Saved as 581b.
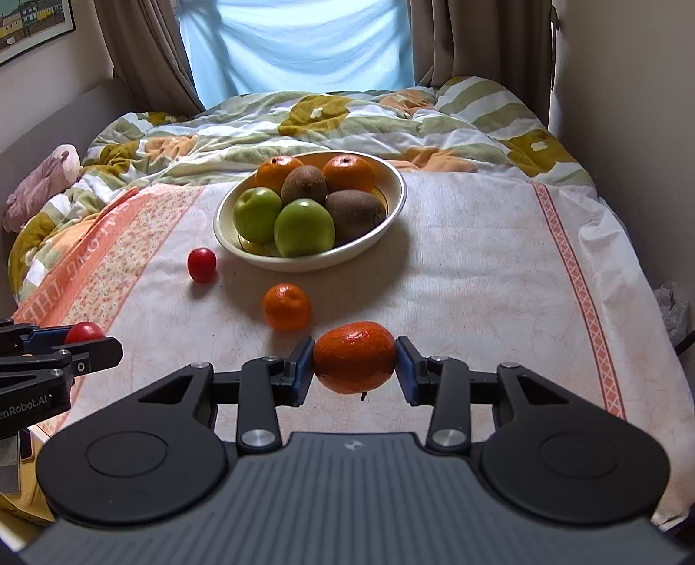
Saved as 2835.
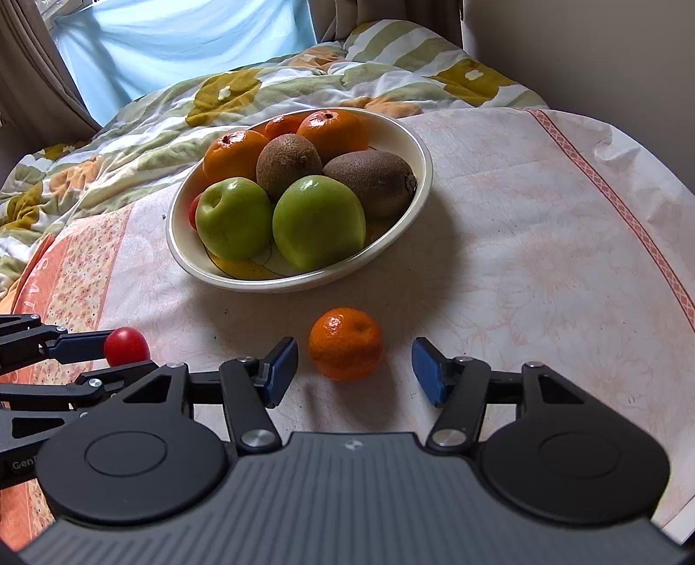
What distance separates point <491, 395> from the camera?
Roughly 8.7 cm
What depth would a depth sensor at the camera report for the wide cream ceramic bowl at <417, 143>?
Roughly 22.7 cm
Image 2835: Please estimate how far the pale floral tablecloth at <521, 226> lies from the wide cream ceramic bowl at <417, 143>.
Roughly 9.9 cm
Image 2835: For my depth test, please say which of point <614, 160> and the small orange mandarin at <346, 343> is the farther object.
Point <614, 160>
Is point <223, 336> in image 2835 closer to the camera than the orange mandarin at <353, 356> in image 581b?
No
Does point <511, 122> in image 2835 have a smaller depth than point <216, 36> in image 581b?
Yes
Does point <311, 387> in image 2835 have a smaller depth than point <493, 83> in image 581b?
Yes
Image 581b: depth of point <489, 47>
Roughly 97.3 cm
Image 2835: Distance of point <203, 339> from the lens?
Roughly 19.4 cm
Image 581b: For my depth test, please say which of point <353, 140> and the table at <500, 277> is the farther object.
Point <353, 140>
